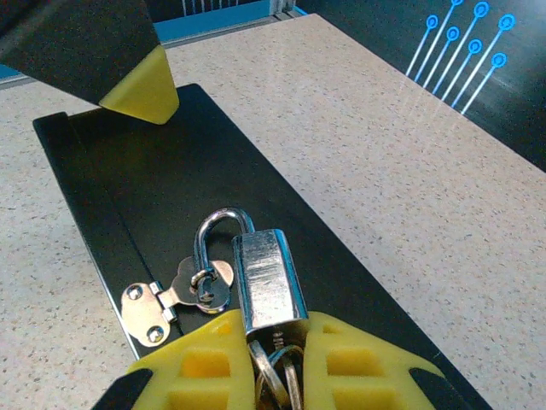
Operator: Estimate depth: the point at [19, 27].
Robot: 0.109 m
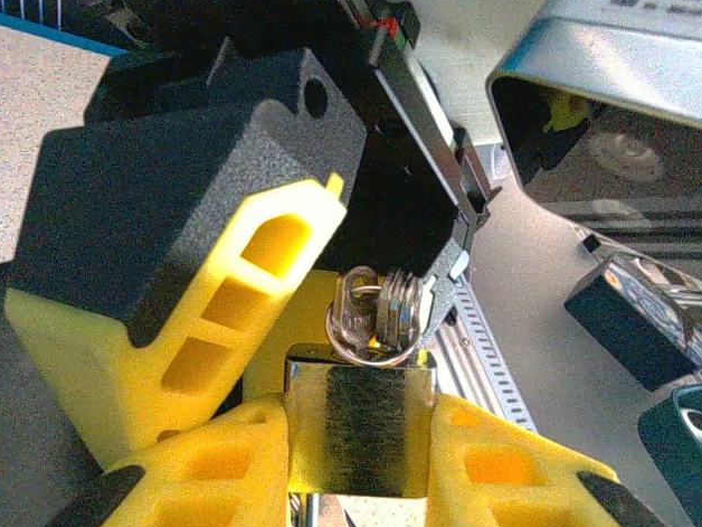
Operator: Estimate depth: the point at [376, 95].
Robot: 0.076 m
